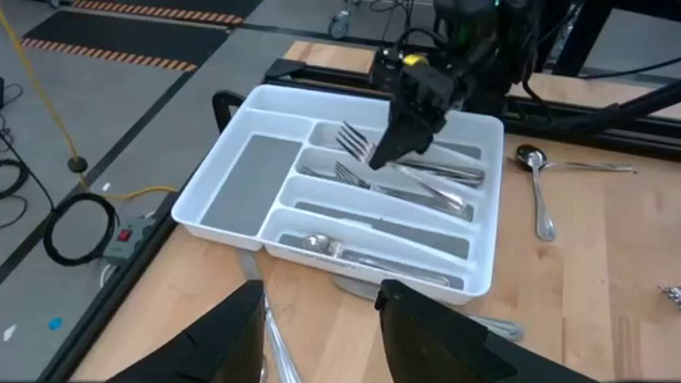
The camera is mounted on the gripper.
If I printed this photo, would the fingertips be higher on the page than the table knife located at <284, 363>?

Yes

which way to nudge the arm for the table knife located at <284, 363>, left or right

left

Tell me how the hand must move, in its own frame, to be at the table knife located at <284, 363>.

1.7 cm to the left, 22.8 cm down, 26.4 cm forward

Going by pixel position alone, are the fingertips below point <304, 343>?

No

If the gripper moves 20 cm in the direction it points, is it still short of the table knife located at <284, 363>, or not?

Yes

